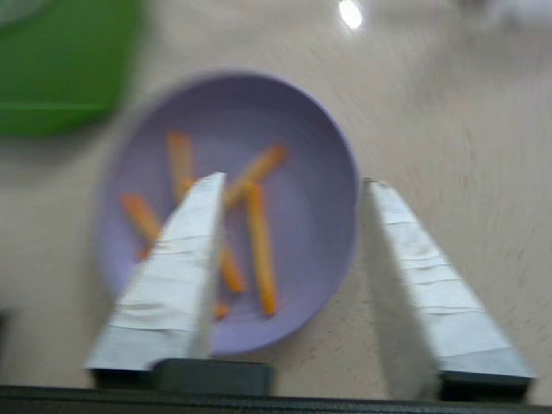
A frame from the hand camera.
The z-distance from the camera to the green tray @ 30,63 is 0.306 metres.
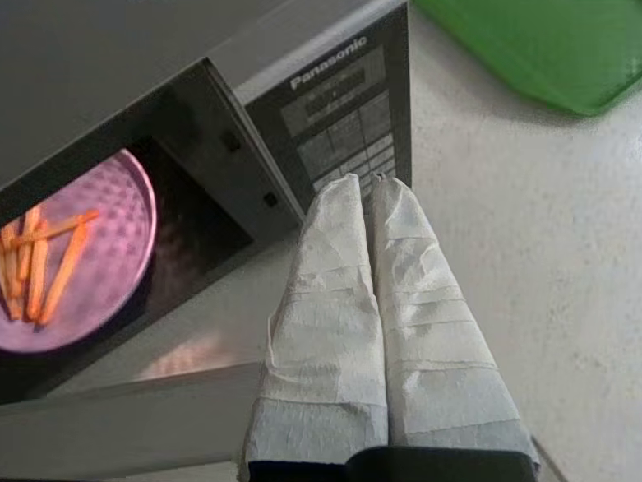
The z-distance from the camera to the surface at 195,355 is 0.468 metres.
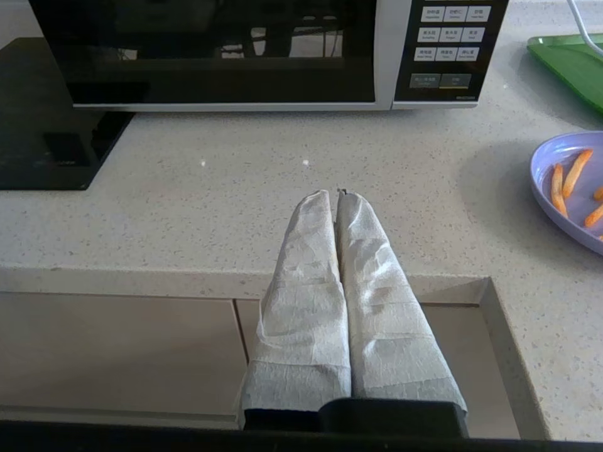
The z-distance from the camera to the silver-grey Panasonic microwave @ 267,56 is 0.445 metres.
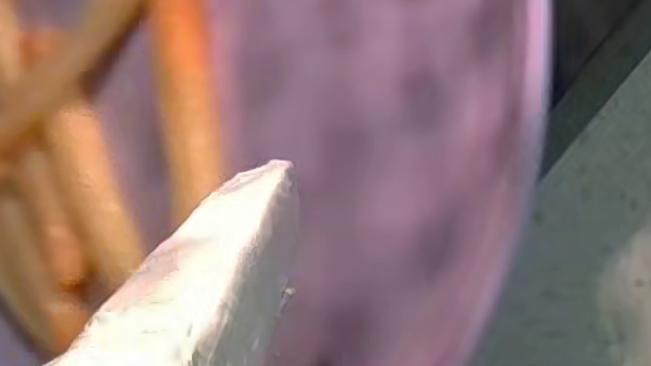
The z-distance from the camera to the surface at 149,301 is 0.097 metres.
